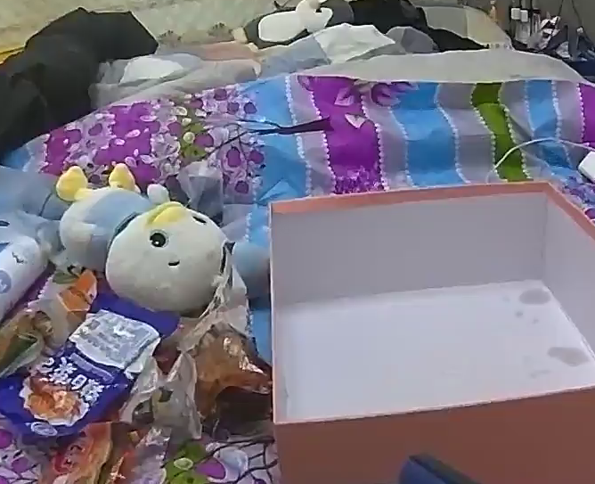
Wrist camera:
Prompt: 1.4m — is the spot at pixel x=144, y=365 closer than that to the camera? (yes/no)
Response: yes

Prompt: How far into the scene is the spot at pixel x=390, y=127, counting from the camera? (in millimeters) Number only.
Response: 985

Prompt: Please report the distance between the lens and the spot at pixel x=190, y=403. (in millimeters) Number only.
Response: 523

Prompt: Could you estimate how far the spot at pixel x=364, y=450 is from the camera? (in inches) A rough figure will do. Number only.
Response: 15

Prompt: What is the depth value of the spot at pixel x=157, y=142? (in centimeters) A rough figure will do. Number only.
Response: 93

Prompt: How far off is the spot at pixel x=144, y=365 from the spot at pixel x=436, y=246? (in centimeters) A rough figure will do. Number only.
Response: 34

